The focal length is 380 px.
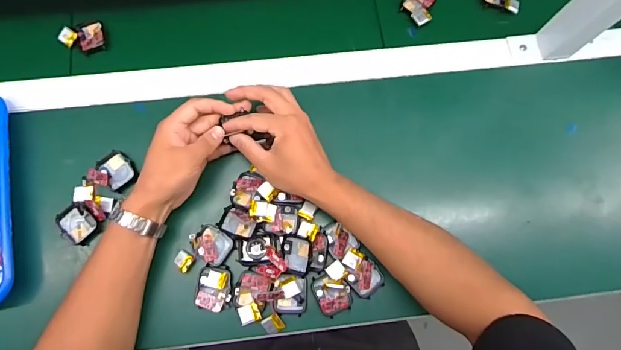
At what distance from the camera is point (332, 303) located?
424 mm

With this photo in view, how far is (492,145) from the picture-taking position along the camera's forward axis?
0.482 metres

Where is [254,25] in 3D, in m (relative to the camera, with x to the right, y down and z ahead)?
(-0.078, -0.208, 0.534)

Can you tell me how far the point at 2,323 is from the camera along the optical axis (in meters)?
0.429

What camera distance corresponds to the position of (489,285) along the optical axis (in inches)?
14.76

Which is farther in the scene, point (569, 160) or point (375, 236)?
point (569, 160)

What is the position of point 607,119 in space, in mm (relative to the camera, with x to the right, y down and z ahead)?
(369, -69, 476)

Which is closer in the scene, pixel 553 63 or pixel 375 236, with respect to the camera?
pixel 375 236

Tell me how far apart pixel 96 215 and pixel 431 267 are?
37.4cm

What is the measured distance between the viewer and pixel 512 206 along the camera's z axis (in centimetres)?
46.5

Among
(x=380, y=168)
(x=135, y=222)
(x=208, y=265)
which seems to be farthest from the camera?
(x=380, y=168)

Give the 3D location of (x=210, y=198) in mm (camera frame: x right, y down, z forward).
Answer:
(-120, 29, 461)

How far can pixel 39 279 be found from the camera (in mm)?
449

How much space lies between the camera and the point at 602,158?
0.471 m

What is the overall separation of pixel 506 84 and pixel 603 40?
1.380ft

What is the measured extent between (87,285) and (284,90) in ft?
0.933

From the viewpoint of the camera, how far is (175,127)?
40.5 centimetres

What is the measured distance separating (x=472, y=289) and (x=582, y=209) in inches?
8.00

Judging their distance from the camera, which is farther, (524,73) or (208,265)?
(524,73)

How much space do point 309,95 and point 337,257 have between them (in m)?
0.207

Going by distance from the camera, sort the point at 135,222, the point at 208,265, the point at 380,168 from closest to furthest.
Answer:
the point at 135,222, the point at 208,265, the point at 380,168

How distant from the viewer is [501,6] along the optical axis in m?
0.520

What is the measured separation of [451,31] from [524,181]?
0.216 m
